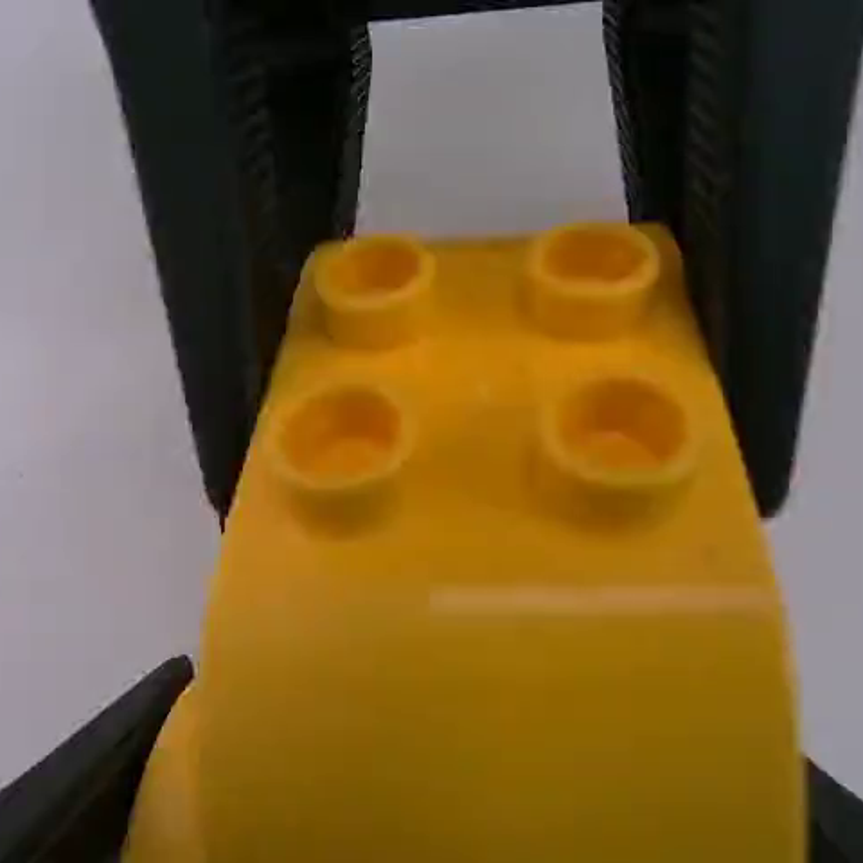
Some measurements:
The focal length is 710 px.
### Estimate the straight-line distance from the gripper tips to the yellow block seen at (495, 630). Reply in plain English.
Straight-line range from the fingertips to the yellow block seen at (495, 630): 0.060 metres.

